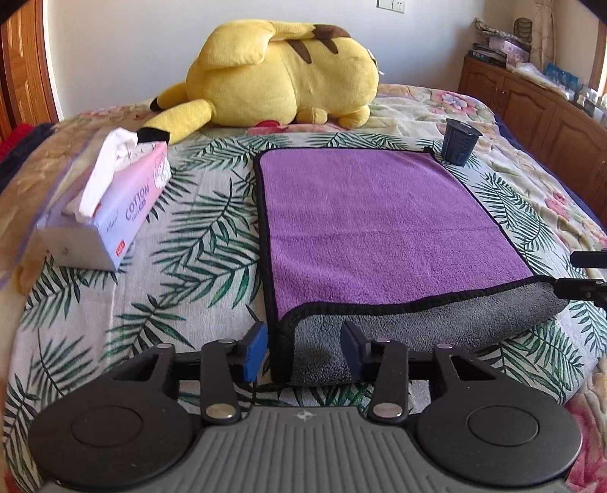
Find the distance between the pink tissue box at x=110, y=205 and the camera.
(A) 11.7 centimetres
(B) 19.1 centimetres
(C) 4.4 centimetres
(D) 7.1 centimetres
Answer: B
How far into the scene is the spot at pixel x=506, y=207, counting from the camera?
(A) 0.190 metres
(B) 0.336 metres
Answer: B
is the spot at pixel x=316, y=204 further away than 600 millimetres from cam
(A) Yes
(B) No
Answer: B
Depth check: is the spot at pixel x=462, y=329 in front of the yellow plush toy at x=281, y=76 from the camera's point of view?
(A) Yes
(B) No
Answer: A
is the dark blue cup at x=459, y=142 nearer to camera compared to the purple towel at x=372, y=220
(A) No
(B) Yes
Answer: A
